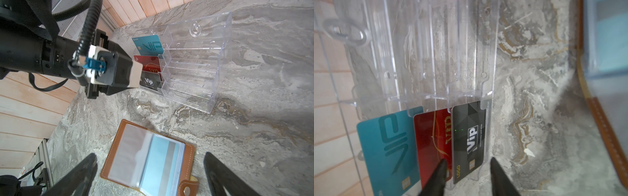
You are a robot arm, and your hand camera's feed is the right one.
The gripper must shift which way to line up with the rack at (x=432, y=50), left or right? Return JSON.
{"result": "left"}
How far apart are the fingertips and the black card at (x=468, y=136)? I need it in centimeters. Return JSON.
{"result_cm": 3.2}
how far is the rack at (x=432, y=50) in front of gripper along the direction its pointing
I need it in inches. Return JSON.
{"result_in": 4.2}
